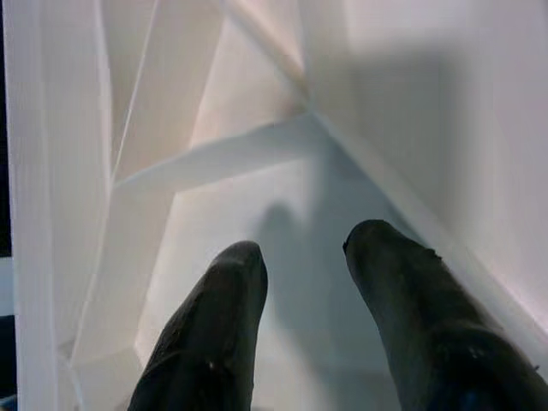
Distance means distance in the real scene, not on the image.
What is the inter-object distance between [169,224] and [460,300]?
16.6 cm

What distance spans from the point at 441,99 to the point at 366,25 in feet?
0.13

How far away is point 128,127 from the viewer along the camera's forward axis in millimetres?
173

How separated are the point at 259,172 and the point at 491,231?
91mm

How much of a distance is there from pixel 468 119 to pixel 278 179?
7.5cm

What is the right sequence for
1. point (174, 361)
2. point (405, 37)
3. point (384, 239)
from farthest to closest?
1. point (405, 37)
2. point (384, 239)
3. point (174, 361)

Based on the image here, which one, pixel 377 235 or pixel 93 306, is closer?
pixel 377 235

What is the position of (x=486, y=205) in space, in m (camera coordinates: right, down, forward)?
(0.059, 0.001, 0.099)

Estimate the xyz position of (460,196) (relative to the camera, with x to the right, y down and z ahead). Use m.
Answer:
(0.053, -0.002, 0.103)

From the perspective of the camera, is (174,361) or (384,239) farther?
(384,239)

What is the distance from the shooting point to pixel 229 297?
70mm

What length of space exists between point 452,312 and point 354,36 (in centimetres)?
10.1

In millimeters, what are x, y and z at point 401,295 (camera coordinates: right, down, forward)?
(24, 18, 68)

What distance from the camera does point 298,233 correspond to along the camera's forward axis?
0.474ft

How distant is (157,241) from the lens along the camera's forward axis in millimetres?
203

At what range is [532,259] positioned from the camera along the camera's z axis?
3.62 inches

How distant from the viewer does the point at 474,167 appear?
0.332 ft

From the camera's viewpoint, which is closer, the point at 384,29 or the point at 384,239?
the point at 384,239

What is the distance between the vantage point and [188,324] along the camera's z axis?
0.06 m

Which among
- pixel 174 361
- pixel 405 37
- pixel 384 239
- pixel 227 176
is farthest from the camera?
pixel 227 176

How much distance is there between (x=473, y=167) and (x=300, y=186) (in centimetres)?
6.4

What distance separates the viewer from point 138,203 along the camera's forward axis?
0.614 ft

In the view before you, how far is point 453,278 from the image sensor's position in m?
0.07
